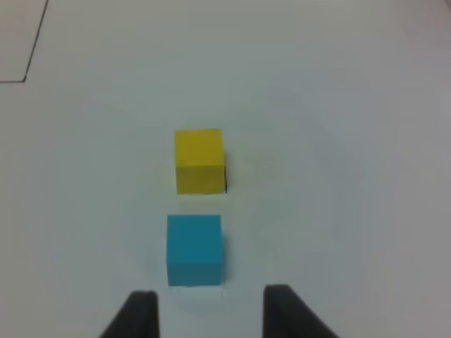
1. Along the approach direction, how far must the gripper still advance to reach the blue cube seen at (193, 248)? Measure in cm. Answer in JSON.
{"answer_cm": 22.0}
